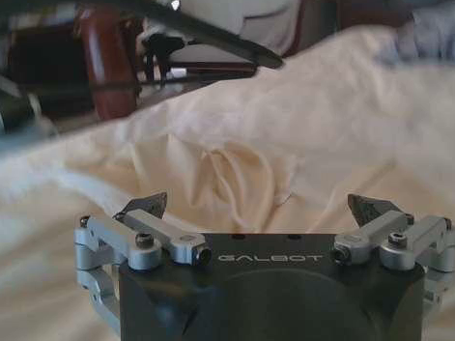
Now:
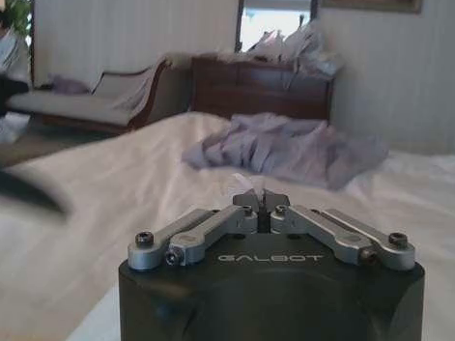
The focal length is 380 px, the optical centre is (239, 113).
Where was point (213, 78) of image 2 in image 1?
[358, 2]
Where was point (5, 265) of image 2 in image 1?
[276, 128]
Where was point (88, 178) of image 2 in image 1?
[297, 78]
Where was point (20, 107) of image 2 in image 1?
[180, 60]
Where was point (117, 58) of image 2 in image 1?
[255, 2]
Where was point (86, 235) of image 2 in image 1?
[328, 108]
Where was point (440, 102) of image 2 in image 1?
out of view
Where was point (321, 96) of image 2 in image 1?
out of view
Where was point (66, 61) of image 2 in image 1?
[209, 14]
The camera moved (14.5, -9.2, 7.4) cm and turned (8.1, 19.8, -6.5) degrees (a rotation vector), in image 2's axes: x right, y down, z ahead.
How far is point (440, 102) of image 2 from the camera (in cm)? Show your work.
Same point in image 1: out of view, so can't triangulate
Depth by eye ~ 311.4 cm
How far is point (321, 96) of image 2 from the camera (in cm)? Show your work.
Same point in image 1: out of view, so can't triangulate
Depth by eye ~ 289.7 cm
